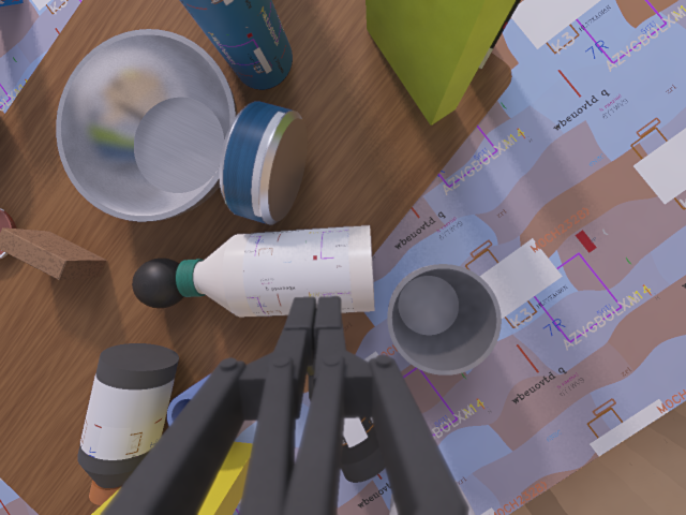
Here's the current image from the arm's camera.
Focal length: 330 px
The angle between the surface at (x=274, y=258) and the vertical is 68 degrees.
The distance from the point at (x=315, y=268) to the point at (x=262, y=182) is 6.6 cm.
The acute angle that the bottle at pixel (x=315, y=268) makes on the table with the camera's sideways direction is 3 degrees.
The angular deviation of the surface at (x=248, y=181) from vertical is 62 degrees.
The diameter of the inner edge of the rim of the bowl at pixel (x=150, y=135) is 13.8 cm.
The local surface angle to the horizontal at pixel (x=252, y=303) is 37 degrees.
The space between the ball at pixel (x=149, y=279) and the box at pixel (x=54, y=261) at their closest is 5.0 cm.
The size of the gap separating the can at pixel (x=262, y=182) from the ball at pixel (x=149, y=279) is 7.3 cm.
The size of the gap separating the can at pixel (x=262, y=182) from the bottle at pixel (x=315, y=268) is 0.6 cm.
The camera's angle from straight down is 6 degrees.
